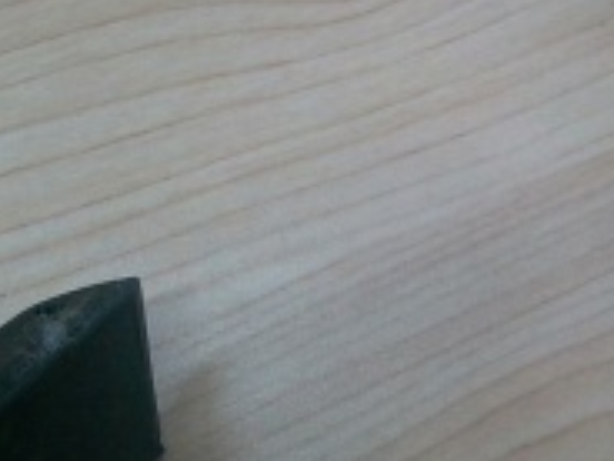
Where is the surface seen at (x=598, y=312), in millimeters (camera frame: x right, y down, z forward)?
(42, 12, 99)

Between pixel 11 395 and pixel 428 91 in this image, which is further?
pixel 428 91

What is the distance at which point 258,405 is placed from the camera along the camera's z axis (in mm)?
100

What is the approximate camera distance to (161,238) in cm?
11.6

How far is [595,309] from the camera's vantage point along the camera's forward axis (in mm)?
99

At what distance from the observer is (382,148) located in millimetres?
118

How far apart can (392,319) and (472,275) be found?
0.045 ft

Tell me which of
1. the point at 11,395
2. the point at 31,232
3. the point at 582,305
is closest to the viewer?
the point at 11,395

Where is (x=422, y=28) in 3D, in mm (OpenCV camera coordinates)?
(21, -36, 129)

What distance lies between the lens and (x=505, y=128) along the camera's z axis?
4.58 inches

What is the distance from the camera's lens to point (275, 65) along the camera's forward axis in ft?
0.424

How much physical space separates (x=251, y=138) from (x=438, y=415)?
55 millimetres

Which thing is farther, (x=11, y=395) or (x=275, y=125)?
(x=275, y=125)

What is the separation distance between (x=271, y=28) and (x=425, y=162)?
0.039 meters

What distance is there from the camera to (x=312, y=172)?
0.118 meters

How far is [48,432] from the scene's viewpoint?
2.86 inches

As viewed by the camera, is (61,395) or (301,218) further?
(301,218)

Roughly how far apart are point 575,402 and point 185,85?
82 millimetres

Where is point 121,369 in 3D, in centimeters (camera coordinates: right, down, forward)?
(-2.0, 1.5, 8.4)

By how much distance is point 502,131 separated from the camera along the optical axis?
116 millimetres

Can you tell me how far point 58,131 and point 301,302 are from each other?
5.2cm

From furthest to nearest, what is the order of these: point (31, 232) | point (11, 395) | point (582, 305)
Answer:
point (31, 232) → point (582, 305) → point (11, 395)
